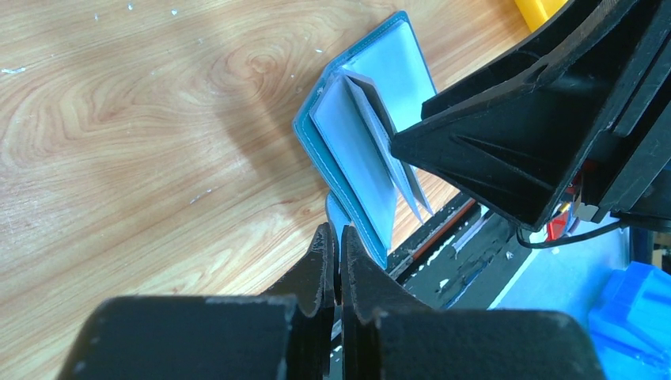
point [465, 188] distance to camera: 6.5 inches
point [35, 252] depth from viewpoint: 5.7 inches
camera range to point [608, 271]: 24.9 inches
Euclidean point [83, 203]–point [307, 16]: 6.1 inches
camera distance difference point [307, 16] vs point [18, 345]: 2.2 inches
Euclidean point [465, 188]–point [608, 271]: 25.9 inches
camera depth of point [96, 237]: 6.2 inches
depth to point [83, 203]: 6.0 inches
